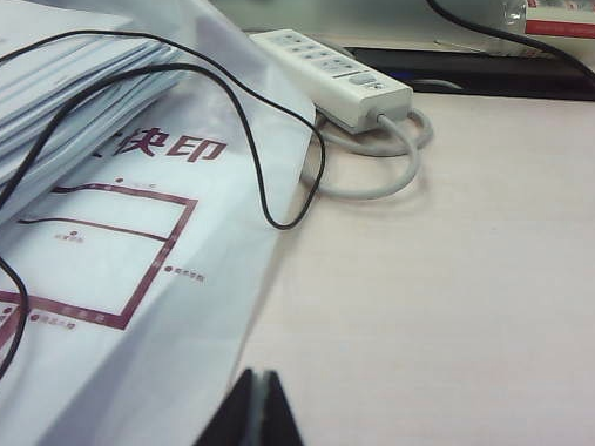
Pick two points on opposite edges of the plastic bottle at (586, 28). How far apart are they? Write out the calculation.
Actual span ≈ 5.8 cm
Edges: (584, 57), (589, 1)
Span in pixels = √((589 - 584)² + (57 - 1)²) = 56 px
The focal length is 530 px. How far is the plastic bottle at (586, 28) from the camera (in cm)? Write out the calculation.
Distance = focal length · actual span / span in pixels = 530 · 5.8 / 56 = 54.9 cm
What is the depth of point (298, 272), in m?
0.312
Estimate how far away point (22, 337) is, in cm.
23.7
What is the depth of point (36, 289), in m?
0.258
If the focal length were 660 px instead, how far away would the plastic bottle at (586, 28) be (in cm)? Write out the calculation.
Distance = focal length · actual span / span in pixels = 660 · 5.8 / 56 = 68.4 cm
